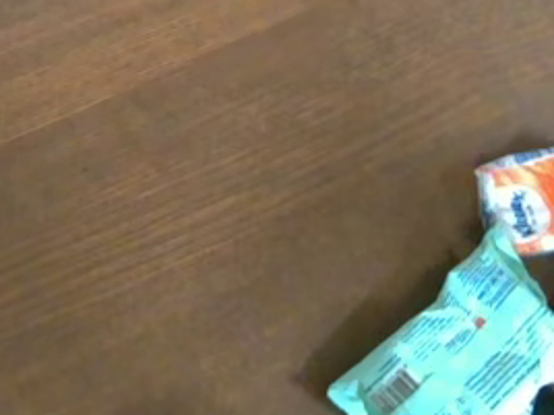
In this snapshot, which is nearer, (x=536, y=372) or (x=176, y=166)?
(x=536, y=372)

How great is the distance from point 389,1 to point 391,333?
199 mm

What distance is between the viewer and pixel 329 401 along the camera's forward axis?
37.3cm

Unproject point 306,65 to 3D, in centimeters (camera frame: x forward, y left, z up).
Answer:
(40.3, -1.7, 8.5)

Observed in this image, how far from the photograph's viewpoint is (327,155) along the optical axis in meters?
0.395

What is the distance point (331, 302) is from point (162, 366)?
0.100 metres

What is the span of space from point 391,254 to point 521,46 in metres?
0.153

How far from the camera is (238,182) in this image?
38.6 centimetres

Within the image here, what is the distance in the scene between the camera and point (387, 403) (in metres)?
0.355

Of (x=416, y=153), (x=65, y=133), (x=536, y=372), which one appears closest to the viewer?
(x=536, y=372)

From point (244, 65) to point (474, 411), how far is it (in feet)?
0.741

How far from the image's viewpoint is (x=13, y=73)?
37.8 cm

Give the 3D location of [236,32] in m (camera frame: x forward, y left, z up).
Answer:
(0.401, 0.025, 0.105)

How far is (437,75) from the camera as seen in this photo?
1.354 ft

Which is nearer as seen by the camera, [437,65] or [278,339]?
[278,339]

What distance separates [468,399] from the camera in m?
0.352

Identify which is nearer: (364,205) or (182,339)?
(182,339)

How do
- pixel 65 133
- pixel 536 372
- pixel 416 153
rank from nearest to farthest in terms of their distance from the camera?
pixel 536 372 → pixel 65 133 → pixel 416 153

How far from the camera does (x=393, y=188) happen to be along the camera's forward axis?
397 mm

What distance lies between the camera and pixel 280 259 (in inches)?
15.05

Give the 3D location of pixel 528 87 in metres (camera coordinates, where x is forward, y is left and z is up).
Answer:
(0.419, -0.149, 0.072)

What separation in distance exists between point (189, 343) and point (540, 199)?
0.207 m

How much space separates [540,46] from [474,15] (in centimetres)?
4.4
